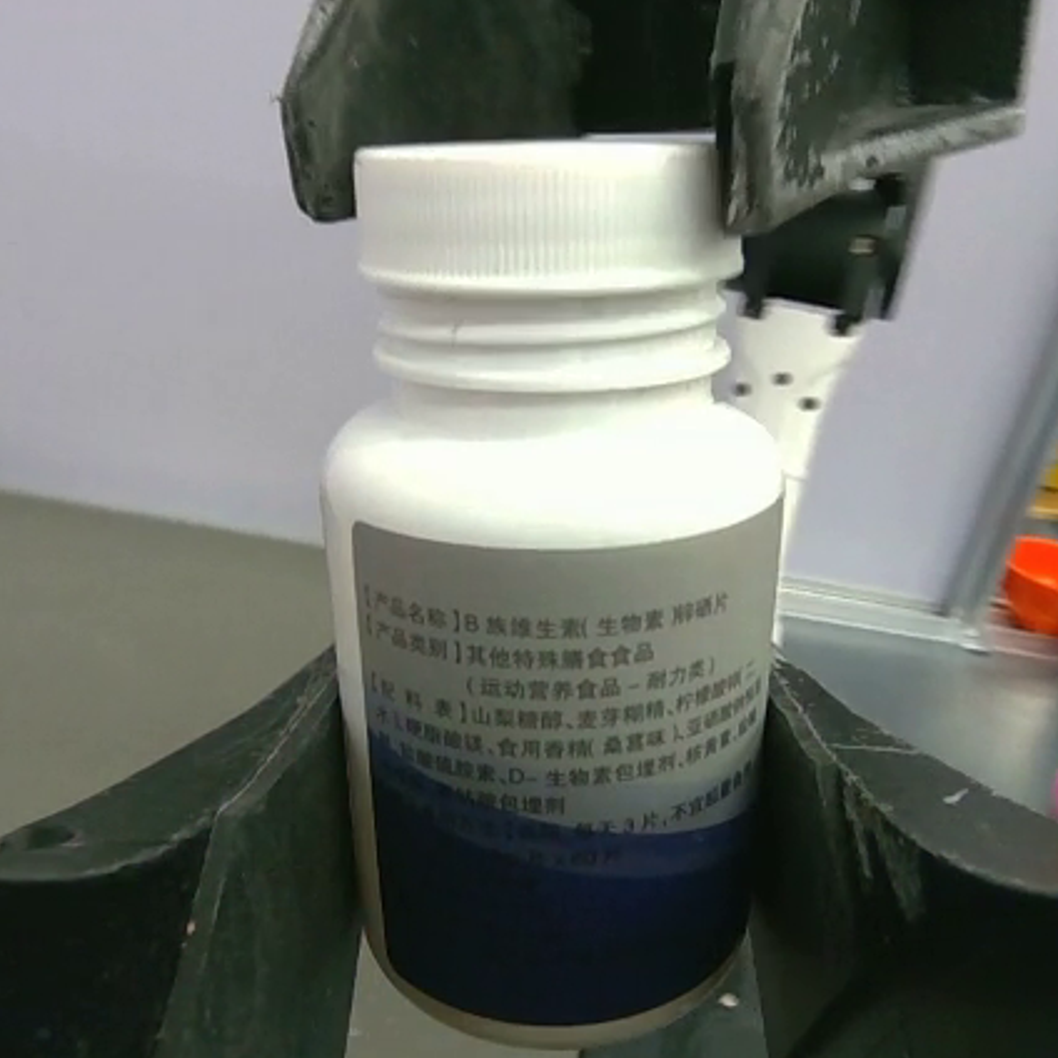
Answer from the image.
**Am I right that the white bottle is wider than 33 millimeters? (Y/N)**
Y.

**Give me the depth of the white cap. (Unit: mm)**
In camera coordinates, the white cap has a depth of 83 millimeters.

